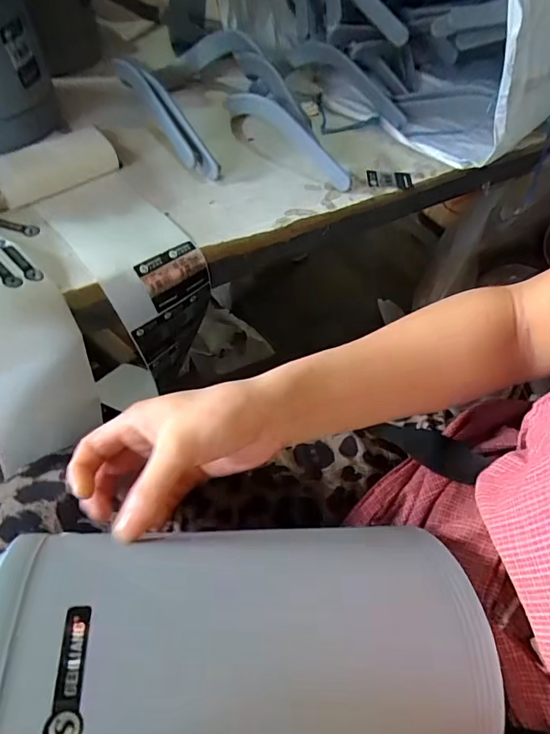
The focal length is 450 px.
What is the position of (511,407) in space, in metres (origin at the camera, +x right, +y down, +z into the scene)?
(0.213, 0.036, 0.402)

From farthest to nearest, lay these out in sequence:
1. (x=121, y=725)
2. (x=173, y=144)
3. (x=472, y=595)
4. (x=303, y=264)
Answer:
(x=303, y=264) → (x=173, y=144) → (x=472, y=595) → (x=121, y=725)

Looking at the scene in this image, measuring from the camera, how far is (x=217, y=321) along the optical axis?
1103 millimetres

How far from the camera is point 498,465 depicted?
12.00 inches

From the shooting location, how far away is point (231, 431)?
281mm

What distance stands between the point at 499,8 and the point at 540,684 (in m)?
0.712

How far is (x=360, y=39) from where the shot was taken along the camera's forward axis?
551mm

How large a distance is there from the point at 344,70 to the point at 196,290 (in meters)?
0.382

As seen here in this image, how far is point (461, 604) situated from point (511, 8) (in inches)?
19.94

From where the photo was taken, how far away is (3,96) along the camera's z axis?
46.4 cm

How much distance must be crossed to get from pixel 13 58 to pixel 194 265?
0.280 meters

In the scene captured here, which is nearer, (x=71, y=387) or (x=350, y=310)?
(x=71, y=387)

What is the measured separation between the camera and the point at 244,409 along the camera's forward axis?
0.928 ft

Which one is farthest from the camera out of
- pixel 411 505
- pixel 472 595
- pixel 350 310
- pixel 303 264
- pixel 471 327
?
pixel 350 310

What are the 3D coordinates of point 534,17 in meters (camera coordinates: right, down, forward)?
(0.250, -0.335, 0.429)

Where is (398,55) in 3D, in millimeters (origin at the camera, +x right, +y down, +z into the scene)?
(176, -442, 634)

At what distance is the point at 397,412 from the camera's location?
0.341 m

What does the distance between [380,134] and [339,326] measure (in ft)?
2.347

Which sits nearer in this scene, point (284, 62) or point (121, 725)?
point (121, 725)

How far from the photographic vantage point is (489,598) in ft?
0.988

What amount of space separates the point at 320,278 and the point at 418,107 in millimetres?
571

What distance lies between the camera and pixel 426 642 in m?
0.254

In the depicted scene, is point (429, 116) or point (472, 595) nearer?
point (472, 595)
